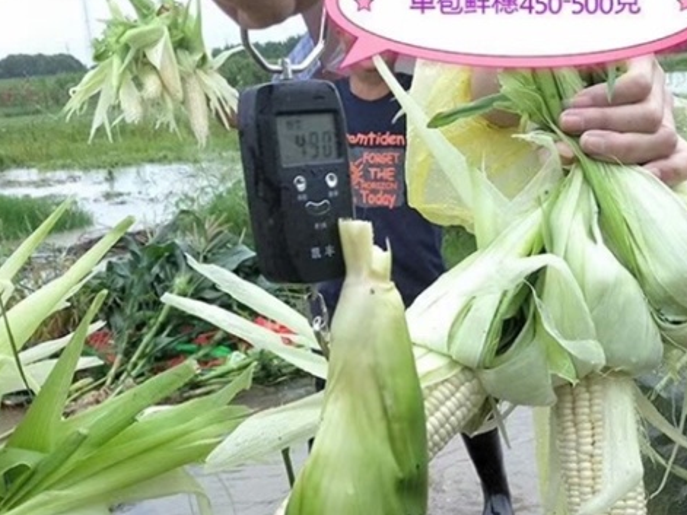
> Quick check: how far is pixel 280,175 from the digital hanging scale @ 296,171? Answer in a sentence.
The Euclidean distance from pixel 280,175 to the digital hanging scale @ 296,171 measures 8 millimeters.
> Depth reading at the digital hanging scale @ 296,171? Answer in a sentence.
The digital hanging scale @ 296,171 has a depth from the camera of 783 millimeters.
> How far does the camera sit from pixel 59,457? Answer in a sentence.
The distance between the camera and pixel 59,457 comes out to 828 millimeters.
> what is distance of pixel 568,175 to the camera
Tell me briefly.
Looking through the camera, pixel 568,175 is about 853 millimeters away.
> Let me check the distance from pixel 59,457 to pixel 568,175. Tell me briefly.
Pixel 59,457 and pixel 568,175 are 313 millimeters apart.
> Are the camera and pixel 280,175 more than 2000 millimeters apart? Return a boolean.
false
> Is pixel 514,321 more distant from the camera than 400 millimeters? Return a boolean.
true
